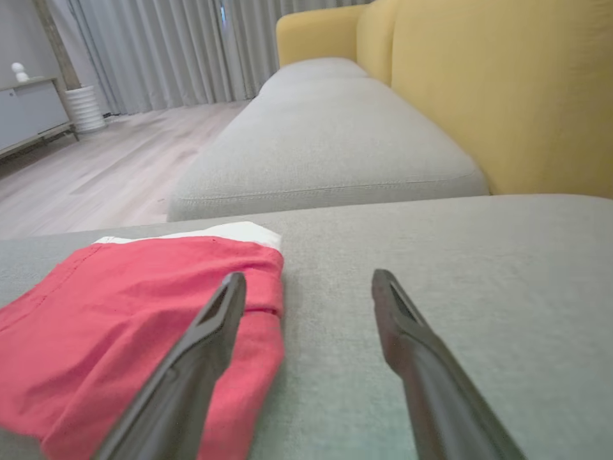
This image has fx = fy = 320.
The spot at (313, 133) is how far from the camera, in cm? 64.7 cm or so.
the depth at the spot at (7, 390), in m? Looks like 0.126 m.
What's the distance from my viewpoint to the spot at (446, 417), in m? Close to 0.059 m.
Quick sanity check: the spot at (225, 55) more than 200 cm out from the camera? Yes
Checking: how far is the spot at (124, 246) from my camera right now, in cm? About 22.8 cm.
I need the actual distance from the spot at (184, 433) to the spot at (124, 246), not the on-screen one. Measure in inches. Estimated: 7.9 in.
